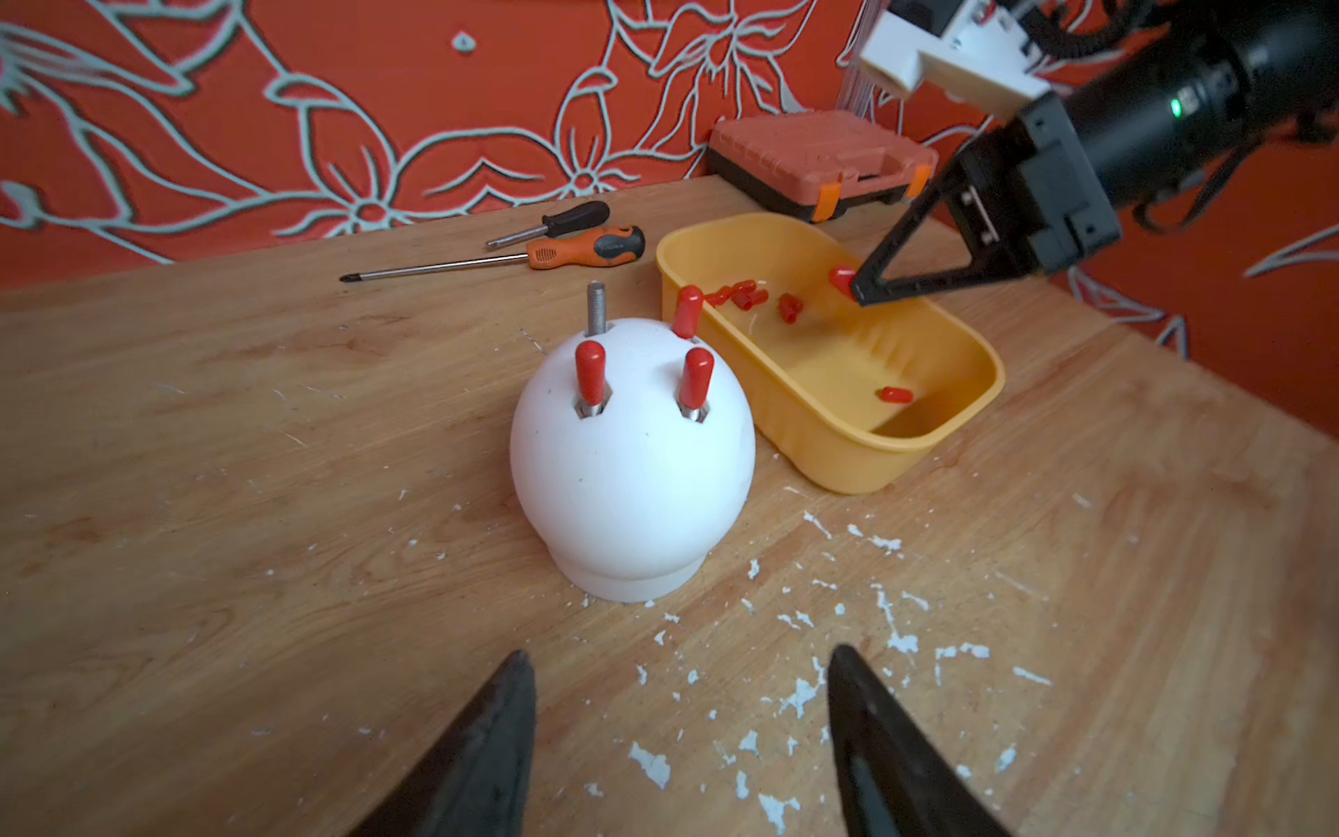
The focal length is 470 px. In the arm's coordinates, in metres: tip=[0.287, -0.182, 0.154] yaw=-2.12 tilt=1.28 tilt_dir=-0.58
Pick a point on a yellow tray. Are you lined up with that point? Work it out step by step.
Yellow tray: pixel (816, 367)
Spot straight below the gripper: (639, 801)
Gap right in the picture ~ 0.131 m
Gap up in the picture ~ 0.269 m
Picture right, in the arm's axes = (cos(yaw), sin(yaw)) = (cos(-2.12), sin(-2.12)) = (-0.522, -0.853)
Picture up, in the arm's axes = (-sin(yaw), cos(yaw)) = (0.853, -0.522)
Move = gap right * picture right + gap up * picture up = 0.131 * (-0.522, -0.853) + 0.269 * (0.853, -0.522) = (0.161, -0.252) m
Target = tip + move = (0.287, -0.182) + (0.161, -0.252) = (0.448, -0.434) m
Distance to move = sqrt(0.161**2 + (-0.252)**2) = 0.299 m
Lined up (within 0.02 m)? 0.299 >= 0.02, so no
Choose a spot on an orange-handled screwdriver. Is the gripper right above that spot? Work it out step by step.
Orange-handled screwdriver: pixel (611, 245)
Spot straight below the gripper: (639, 801)
Gap right in the picture ~ -0.050 m
Gap up in the picture ~ 0.377 m
Picture right, in the arm's axes = (cos(yaw), sin(yaw)) = (cos(-2.12), sin(-2.12)) = (-0.522, -0.853)
Picture up, in the arm's axes = (-sin(yaw), cos(yaw)) = (0.853, -0.522)
Move = gap right * picture right + gap up * picture up = -0.050 * (-0.522, -0.853) + 0.377 * (0.853, -0.522) = (0.348, -0.154) m
Target = tip + move = (0.287, -0.182) + (0.348, -0.154) = (0.635, -0.336) m
Distance to move = sqrt(0.348**2 + (-0.154)**2) = 0.381 m
Lined up (within 0.02 m)? 0.381 >= 0.02, so no
